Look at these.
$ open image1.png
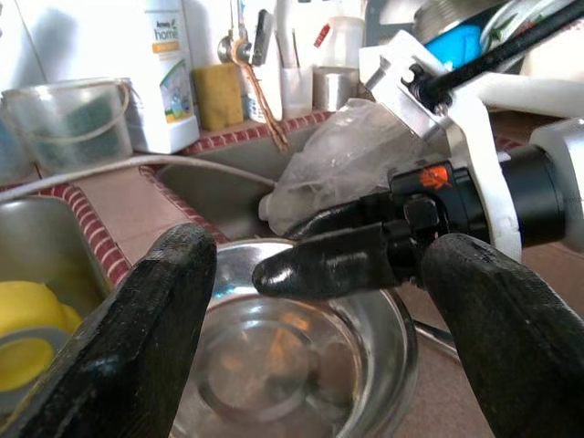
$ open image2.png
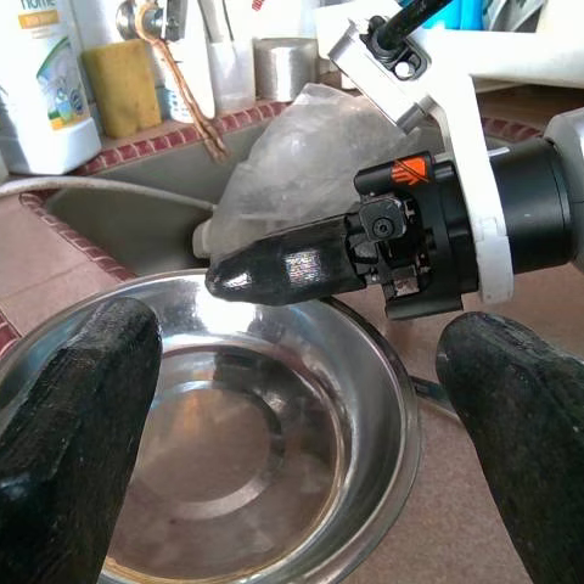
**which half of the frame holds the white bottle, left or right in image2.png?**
left

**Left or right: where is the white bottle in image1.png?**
left

